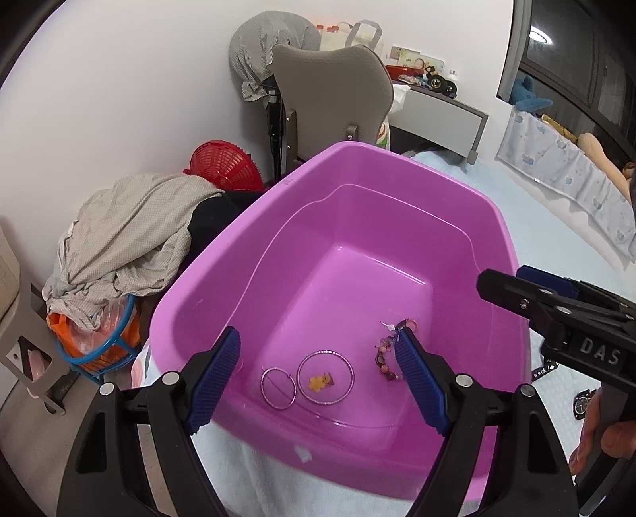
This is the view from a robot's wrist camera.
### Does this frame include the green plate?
No

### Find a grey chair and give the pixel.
x=334, y=96

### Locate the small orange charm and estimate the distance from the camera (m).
x=320, y=382, 0.276 meters

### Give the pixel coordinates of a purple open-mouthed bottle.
Not in view

